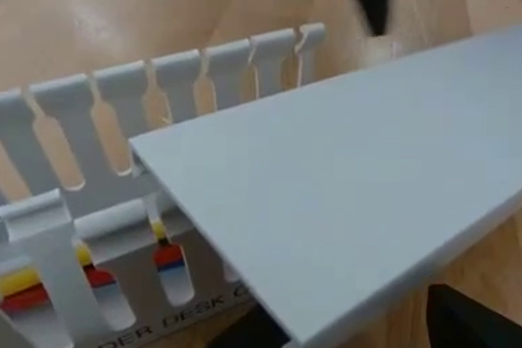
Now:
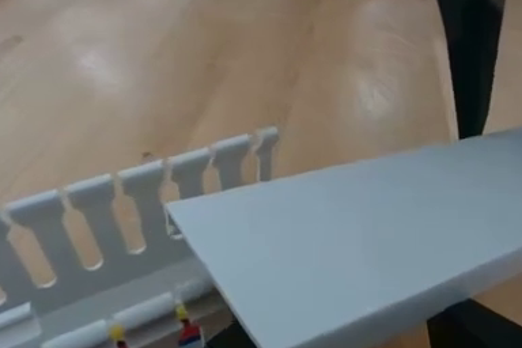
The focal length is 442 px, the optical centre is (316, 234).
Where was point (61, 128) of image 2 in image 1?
[68, 42]
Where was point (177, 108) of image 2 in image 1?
[187, 21]
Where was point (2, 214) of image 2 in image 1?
[21, 98]
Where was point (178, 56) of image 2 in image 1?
out of view
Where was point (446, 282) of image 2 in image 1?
moved
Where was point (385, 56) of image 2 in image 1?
out of view
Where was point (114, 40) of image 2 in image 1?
out of view
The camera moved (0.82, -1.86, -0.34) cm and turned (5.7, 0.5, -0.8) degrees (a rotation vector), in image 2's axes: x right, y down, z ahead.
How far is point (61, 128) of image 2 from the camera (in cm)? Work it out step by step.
Same point in image 1: (68, 42)
Lens distortion: small
With the camera's turn undone = (68, 42) rotated by (-5.7, -0.5, 0.8) degrees = (75, 88)
Parallax in y = 88 - 128 = -40 px
Pixels from centre = 88 - 234 = -146 px
Depth = (focal length × move down - pixels from centre × move ahead) / parallax = (442 × (-1.86) - (-146) × (-0.34)) / (-40) = (-822.12 - 49.64) / (-40) = -871.76 / (-40) = 21.8 cm
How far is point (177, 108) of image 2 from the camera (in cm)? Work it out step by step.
Same point in image 1: (187, 21)
Lens distortion: small
With the camera's turn undone = (187, 21) rotated by (-5.7, -0.5, 0.8) degrees = (191, 71)
Parallax in y = 71 - 108 = -37 px
Pixels from centre = 71 - 234 = -163 px
Depth = (focal length × move down - pixels from centre × move ahead) / parallax = (442 × (-1.86) - (-163) × (-0.34)) / (-37) = (-822.12 - 55.42) / (-37) = -877.54 / (-37) = 23.7 cm
